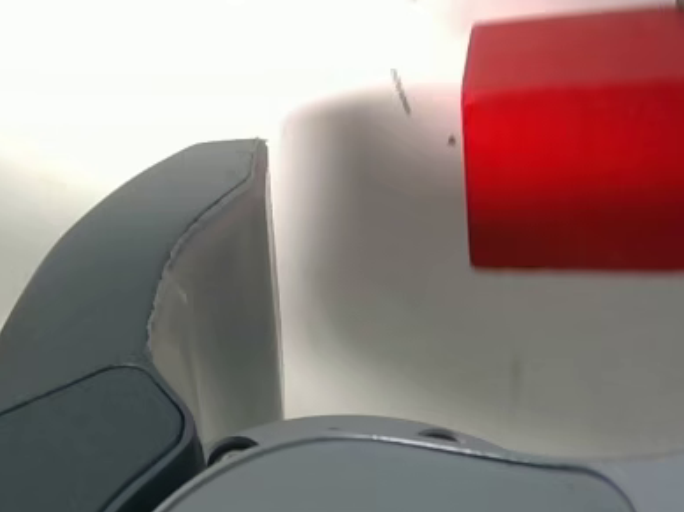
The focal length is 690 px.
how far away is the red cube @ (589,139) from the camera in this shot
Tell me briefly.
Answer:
Estimated at 11.8 centimetres.
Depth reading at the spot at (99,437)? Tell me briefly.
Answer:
Roughly 6.8 centimetres.
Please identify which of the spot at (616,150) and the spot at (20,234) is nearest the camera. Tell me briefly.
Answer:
Looks like the spot at (616,150).
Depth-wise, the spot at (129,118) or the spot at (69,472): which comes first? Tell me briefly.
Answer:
The spot at (69,472), I think.
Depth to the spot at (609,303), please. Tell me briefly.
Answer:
Approximately 19.2 centimetres.
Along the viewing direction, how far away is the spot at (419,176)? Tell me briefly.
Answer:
Estimated at 18.0 centimetres.
